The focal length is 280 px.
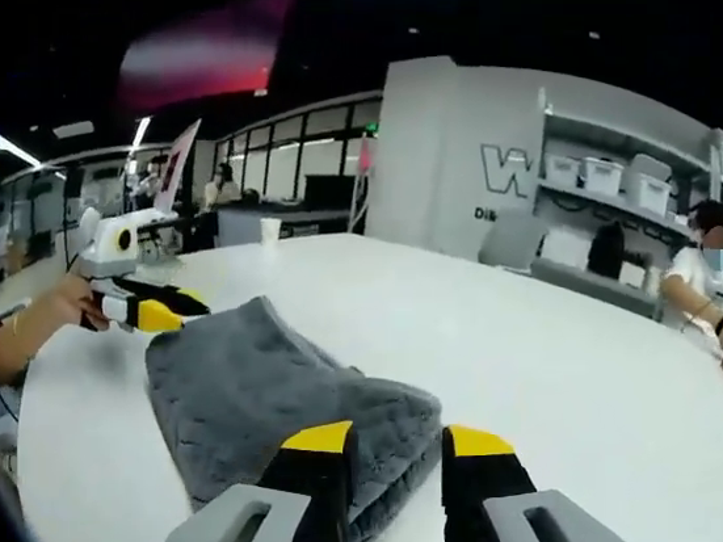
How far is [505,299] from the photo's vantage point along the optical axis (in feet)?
1.896

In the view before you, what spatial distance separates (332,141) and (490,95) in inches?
96.78

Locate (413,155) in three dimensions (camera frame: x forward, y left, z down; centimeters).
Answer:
(256.4, -49.5, -115.7)

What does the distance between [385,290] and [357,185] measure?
8.015ft

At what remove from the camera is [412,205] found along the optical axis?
8.736ft

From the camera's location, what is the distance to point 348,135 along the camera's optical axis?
3777mm

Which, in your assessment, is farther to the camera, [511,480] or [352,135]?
[352,135]

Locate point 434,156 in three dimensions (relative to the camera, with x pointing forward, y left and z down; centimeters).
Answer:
(245.2, -67.8, -111.2)

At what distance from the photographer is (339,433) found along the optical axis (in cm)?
8.9

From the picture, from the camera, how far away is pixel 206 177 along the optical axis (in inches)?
219.82

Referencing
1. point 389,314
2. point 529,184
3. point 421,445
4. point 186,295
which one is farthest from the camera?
point 529,184

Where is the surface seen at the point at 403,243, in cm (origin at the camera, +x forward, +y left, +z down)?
(278.4, -42.1, -28.1)

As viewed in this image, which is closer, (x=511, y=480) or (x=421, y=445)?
(x=511, y=480)

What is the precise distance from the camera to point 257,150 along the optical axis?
5.052 metres

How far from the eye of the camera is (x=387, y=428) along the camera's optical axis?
5.65 inches

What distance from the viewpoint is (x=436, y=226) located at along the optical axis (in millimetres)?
2768

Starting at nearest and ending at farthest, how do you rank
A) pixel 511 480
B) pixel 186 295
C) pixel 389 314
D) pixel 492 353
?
pixel 511 480, pixel 186 295, pixel 492 353, pixel 389 314

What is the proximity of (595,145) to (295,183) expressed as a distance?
4.275 meters

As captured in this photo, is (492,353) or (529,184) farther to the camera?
(529,184)

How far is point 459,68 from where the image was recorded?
229.8cm

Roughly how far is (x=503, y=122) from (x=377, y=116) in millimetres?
1845

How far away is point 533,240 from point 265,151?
5.032 m

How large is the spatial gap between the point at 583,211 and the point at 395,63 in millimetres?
2474
